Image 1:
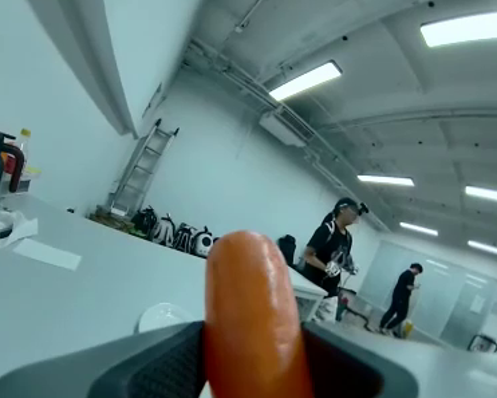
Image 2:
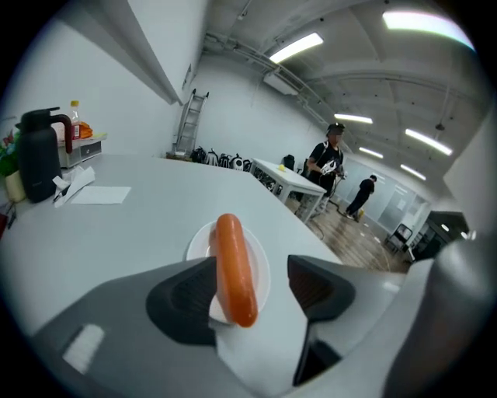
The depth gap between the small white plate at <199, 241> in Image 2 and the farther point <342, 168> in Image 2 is 3.2 ft.
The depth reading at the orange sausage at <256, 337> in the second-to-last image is 0.2 ft.
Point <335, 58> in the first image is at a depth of 7.4 ft.
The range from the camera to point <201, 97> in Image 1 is 11.1 ft.
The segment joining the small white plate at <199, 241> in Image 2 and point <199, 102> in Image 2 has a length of 10.9 ft.
